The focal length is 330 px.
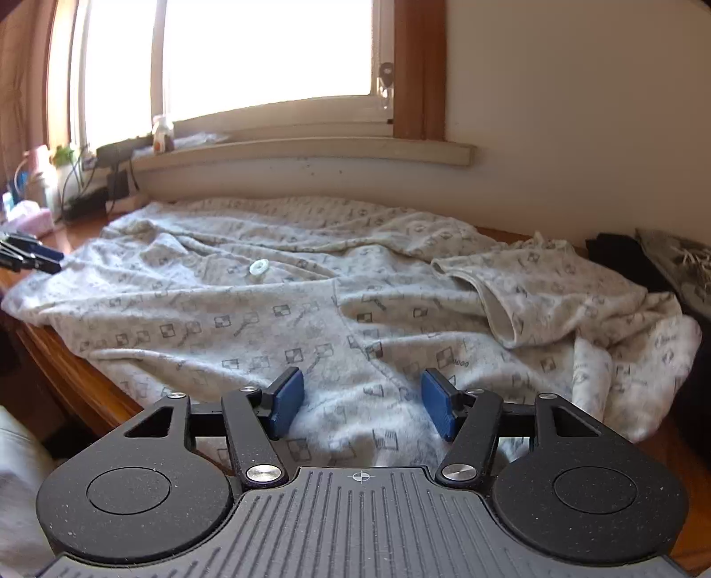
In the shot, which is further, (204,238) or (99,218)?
(99,218)

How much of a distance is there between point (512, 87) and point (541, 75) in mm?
45

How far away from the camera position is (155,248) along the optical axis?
31.0 cm

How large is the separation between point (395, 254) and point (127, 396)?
0.818 ft

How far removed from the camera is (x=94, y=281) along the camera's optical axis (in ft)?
0.820

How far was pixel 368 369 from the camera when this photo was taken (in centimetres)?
14.5

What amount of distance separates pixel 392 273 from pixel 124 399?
213 mm

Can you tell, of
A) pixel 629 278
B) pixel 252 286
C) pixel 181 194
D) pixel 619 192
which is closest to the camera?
pixel 252 286

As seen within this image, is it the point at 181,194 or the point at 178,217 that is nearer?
the point at 178,217

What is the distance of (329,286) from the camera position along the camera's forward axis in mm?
224

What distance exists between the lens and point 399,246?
31.7cm

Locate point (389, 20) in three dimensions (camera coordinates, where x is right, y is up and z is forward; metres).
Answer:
(0.042, 0.459, 0.416)

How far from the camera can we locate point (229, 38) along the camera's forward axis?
0.524 m

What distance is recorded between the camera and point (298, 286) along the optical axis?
22.4cm

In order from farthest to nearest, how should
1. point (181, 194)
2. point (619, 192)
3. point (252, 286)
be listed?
point (181, 194)
point (619, 192)
point (252, 286)

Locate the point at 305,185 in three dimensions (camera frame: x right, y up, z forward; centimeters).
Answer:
(-9.2, 17.0, 49.1)

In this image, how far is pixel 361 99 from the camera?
501 millimetres

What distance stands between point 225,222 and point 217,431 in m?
0.372

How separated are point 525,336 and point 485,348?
30 millimetres

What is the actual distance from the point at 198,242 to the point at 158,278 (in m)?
0.100

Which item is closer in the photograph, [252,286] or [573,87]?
[252,286]

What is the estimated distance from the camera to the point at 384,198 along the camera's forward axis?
1.507ft

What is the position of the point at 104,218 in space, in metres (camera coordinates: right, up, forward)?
(-0.589, 0.173, 0.569)
